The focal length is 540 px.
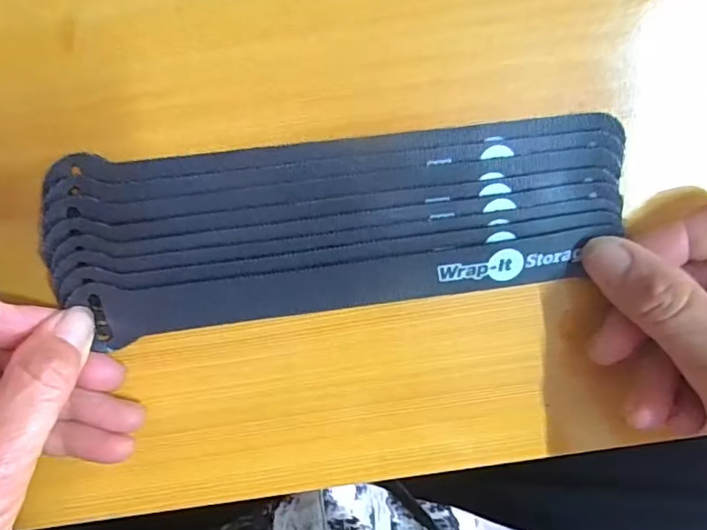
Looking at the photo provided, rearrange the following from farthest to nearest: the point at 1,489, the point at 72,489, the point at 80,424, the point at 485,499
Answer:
the point at 485,499, the point at 72,489, the point at 80,424, the point at 1,489

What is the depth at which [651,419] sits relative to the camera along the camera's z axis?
0.182m

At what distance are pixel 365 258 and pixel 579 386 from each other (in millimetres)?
99

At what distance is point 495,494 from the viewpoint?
0.410 metres

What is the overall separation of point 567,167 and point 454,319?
67 millimetres

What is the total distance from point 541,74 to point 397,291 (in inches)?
3.52

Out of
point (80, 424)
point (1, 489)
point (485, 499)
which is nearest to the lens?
point (1, 489)

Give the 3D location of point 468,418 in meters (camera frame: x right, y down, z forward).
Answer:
(0.045, 0.060, 0.211)

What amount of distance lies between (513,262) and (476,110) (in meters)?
0.055

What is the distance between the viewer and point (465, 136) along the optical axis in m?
0.192

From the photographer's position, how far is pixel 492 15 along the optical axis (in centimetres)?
18.6

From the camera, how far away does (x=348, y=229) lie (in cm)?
18.9

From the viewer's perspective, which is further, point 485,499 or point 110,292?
point 485,499

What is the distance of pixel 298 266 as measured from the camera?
18.6 centimetres

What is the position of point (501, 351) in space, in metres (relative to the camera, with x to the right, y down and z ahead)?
(0.056, 0.033, 0.207)

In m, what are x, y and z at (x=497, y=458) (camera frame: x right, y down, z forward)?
(0.056, 0.076, 0.215)

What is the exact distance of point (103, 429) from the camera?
0.188m

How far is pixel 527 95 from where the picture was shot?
0.623 feet

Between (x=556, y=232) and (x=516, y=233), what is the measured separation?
0.014m

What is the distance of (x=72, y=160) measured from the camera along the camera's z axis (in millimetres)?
187

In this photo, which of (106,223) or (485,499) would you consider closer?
(106,223)

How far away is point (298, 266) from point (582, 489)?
1.021ft
